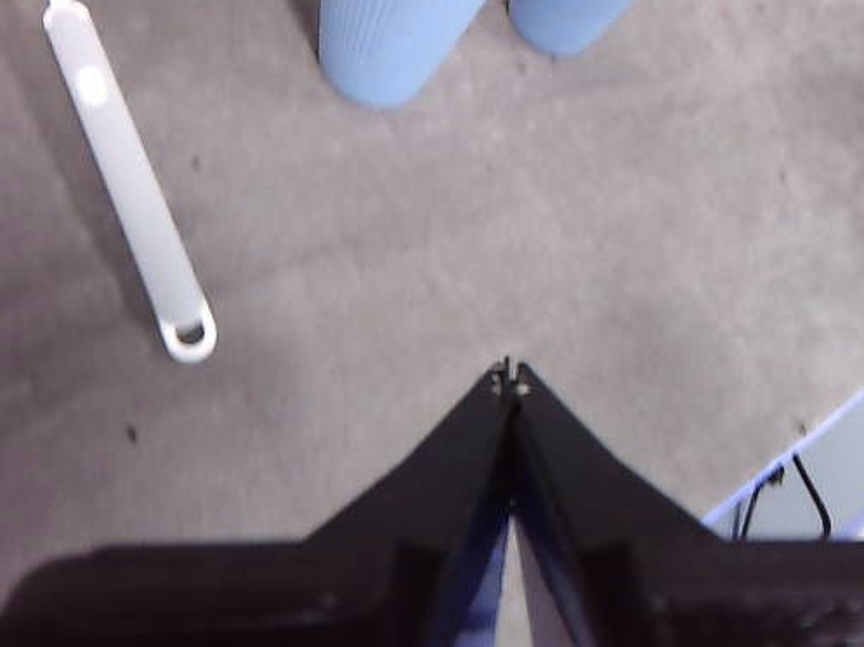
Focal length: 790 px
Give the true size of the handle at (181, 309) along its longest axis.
17.2 cm

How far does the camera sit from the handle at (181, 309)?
32.2 cm

